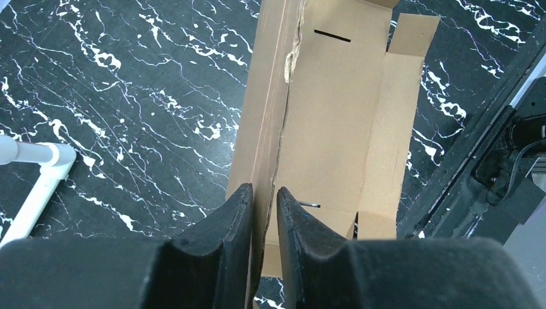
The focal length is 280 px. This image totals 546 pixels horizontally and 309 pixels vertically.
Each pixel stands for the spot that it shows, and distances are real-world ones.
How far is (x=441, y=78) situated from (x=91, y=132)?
56.4cm

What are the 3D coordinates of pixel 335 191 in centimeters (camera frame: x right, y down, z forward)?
(10.5, 5.3, 43.3)

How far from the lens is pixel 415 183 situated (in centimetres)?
44.0

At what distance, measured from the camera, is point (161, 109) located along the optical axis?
43.3 cm

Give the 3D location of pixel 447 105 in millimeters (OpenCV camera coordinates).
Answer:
(290, -83, 446)

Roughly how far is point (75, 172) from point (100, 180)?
0.04 metres

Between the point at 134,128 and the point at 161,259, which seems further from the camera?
the point at 134,128

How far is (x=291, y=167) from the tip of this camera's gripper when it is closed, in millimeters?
286

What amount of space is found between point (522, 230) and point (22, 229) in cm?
76.2

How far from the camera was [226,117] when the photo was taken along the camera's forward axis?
17.13 inches

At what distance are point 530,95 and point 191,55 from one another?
0.55 m

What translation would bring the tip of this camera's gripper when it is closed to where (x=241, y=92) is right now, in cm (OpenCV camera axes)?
(-4.0, -11.9, 28.7)

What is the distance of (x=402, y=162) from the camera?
435 millimetres

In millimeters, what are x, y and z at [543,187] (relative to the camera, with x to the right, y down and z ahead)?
(449, 50, 449)

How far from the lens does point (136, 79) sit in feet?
1.42

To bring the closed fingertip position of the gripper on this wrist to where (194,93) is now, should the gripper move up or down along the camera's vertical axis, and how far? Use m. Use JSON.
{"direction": "up", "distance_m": 0.117}

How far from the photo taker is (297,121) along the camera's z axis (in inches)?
17.14

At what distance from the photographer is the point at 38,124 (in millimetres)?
427

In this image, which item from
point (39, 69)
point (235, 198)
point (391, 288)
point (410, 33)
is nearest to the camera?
point (391, 288)

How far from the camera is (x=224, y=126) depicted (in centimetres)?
43.5

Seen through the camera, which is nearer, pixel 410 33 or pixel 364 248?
pixel 364 248

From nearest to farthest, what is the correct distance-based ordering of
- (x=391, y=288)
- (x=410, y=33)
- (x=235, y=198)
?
1. (x=391, y=288)
2. (x=235, y=198)
3. (x=410, y=33)

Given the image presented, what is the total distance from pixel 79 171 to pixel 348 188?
16.46 inches

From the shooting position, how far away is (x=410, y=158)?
0.44m

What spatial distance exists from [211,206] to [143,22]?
31.1 cm

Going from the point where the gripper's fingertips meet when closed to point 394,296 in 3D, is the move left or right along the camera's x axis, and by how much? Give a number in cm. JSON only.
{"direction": "right", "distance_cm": 1.6}

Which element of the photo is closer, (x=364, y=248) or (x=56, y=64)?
(x=364, y=248)
